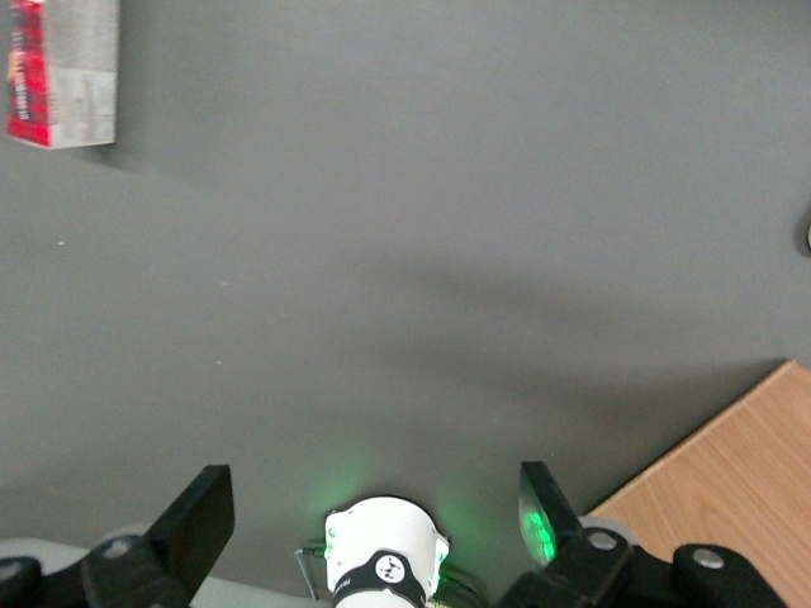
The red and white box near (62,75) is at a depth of 45.9cm.
